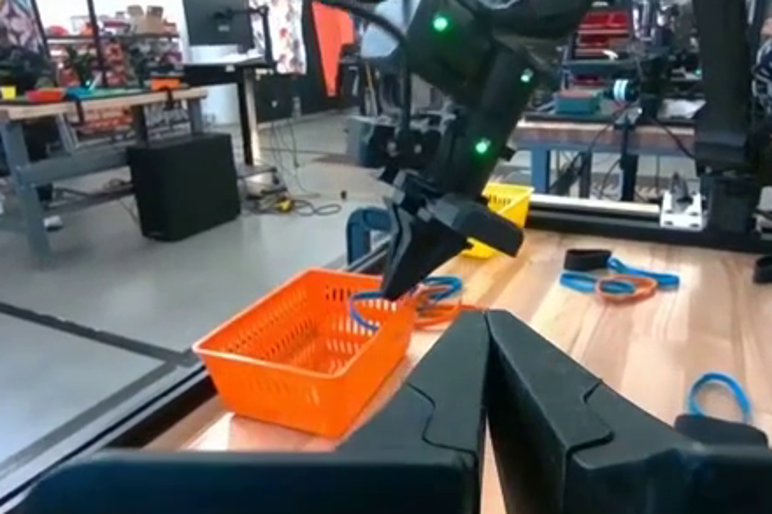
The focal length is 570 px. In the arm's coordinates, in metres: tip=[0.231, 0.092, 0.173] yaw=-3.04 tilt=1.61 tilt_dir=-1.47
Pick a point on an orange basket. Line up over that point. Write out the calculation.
Orange basket: at (283, 392)
Going straight down, the gripper lands: below the picture
Error right in the picture ≈ -0.114 m
Error up in the picture ≈ 0.215 m
Picture right, in the arm's axes = (cos(yaw), sin(yaw)) = (cos(-3.04), sin(-3.04)) = (-0.995, -0.101)
Picture up, in the arm's axes = (-sin(yaw), cos(yaw)) = (0.101, -0.995)
Move = error right × picture right + error up × picture up = -0.114 × (-0.995, -0.101) + 0.215 × (0.101, -0.995) = (0.135, -0.202) m
Goal = tip + move = (0.231, 0.092) + (0.135, -0.202) = (0.366, -0.110) m
Length of the move = √(0.135² + (-0.202)²) = 0.243 m
Lined up before moving (within 0.02 m)? 0.243 ≥ 0.02, so no
